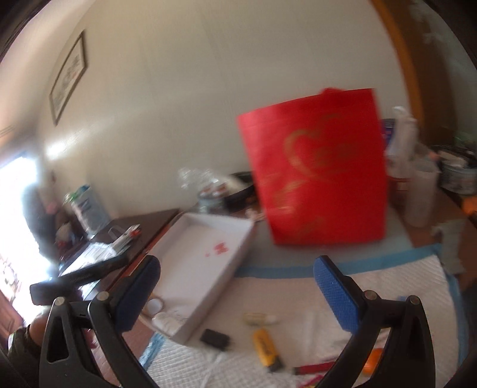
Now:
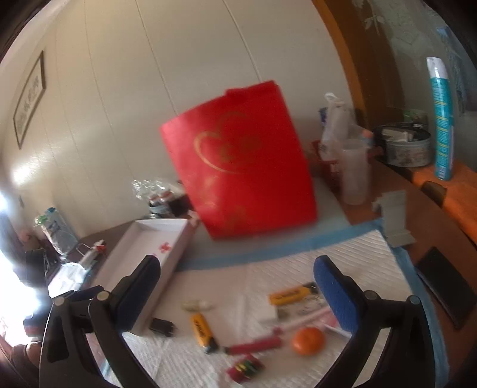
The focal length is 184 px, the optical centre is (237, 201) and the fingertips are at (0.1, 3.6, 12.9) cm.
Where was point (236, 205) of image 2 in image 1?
[316, 213]
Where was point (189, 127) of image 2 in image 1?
[283, 122]
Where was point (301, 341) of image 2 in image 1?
[371, 362]
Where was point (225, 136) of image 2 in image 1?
[323, 139]
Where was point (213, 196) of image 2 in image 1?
[293, 201]
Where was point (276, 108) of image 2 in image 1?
[373, 117]
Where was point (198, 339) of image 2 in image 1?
[260, 356]
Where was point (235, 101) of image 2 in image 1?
[335, 102]
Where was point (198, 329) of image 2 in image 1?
[262, 346]
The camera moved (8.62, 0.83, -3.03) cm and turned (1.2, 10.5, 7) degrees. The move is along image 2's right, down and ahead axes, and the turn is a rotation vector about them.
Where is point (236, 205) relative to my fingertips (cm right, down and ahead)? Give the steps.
In image 1: (316, 213)
Lens distortion: too large to triangulate
Depth by eye ~ 35.4 cm
Right of the camera ~ -0.1 cm
Down from the camera ~ 0.6 cm
From the fingertips = (right, down, depth) - fingertips = (-0.1, 0.6, 35.4) - (0.1, 3.6, 12.9) = (-0.2, -3.0, 22.5) cm
Is that point where the fingertips would close? no
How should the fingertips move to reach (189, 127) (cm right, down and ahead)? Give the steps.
In image 1: (283, 122)
Lens distortion: too large to triangulate
Depth by eye ~ 28.3 cm
Right of the camera ~ -7.9 cm
Down from the camera ~ -12.3 cm
From the fingertips = (right, down, depth) - fingertips = (-7.9, -12.3, 28.3) - (0.1, 3.6, 12.9) = (-8.0, -15.9, 15.4) cm
Is that point where the fingertips would close? no
